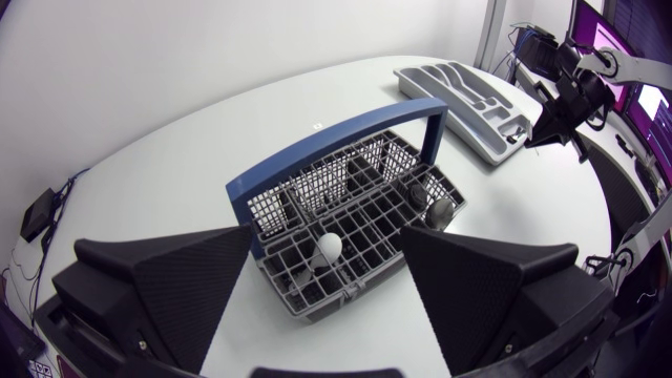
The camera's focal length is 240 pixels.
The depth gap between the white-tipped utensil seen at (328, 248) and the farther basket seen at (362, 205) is 3.9 cm.
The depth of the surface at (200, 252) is 6.7 cm.
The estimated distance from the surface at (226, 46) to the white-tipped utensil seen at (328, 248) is 57.9 cm.
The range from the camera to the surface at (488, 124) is 44.6 cm.
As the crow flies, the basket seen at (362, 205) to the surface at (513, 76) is 147.2 cm.
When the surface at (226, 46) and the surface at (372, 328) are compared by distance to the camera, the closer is the surface at (372, 328).
